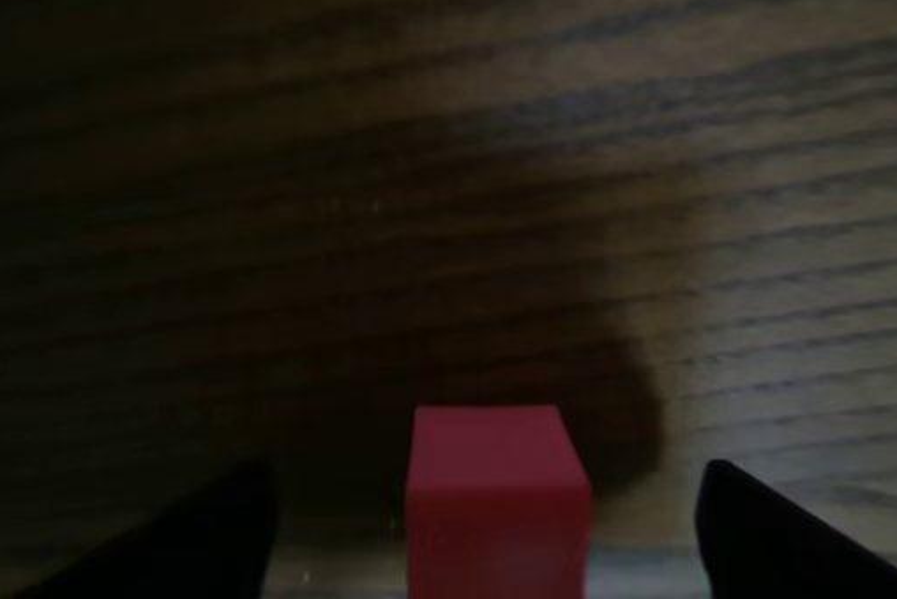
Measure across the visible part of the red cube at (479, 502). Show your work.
Physical size: about 2.4 cm
Edges: (407, 502), (590, 502)
Apparent size = 590 - 407 = 183 px
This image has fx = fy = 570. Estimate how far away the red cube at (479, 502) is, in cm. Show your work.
Distance = focal length * physical size / apparent size = 570 * 2.4 / 183 = 7.5 cm
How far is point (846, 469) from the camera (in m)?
0.11
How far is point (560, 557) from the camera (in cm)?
7.6
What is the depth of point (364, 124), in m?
0.10
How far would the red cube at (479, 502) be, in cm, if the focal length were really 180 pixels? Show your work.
Distance = focal length * physical size / apparent size = 180 * 2.4 / 183 = 2.4 cm
